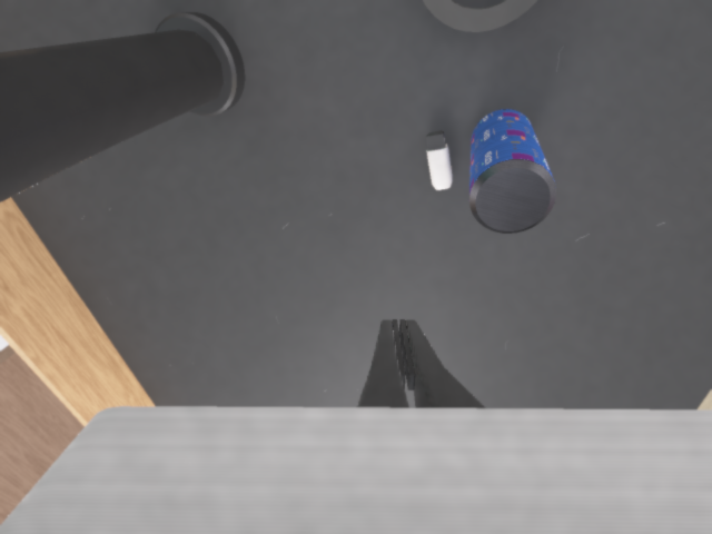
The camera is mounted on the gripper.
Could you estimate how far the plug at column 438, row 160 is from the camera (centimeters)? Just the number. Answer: 35.6
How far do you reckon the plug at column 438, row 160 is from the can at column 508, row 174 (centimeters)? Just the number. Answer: 13.2
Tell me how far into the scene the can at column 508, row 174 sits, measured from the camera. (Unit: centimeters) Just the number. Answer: 23.2
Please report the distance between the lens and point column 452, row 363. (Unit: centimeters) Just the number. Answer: 53.7
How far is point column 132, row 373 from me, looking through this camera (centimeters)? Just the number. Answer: 80.8
